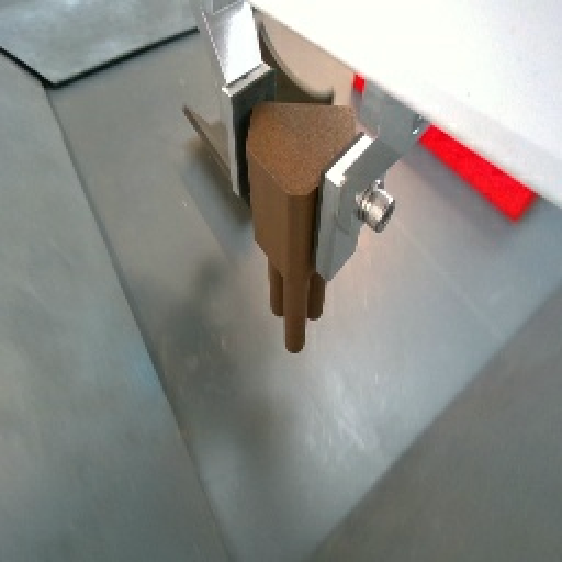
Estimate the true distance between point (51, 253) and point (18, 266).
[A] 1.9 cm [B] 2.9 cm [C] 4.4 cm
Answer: [B]
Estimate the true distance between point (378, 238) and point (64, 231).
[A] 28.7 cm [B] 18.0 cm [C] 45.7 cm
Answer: [A]
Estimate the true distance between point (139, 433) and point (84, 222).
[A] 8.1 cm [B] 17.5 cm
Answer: [B]
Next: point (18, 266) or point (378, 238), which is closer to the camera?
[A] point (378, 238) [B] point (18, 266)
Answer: [B]
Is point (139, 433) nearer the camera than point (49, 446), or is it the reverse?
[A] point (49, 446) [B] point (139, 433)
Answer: [A]
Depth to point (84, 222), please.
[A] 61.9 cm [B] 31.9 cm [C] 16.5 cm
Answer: [B]
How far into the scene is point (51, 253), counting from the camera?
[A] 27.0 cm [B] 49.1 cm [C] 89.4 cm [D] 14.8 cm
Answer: [A]
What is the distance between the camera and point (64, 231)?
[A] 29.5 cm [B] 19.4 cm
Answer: [A]
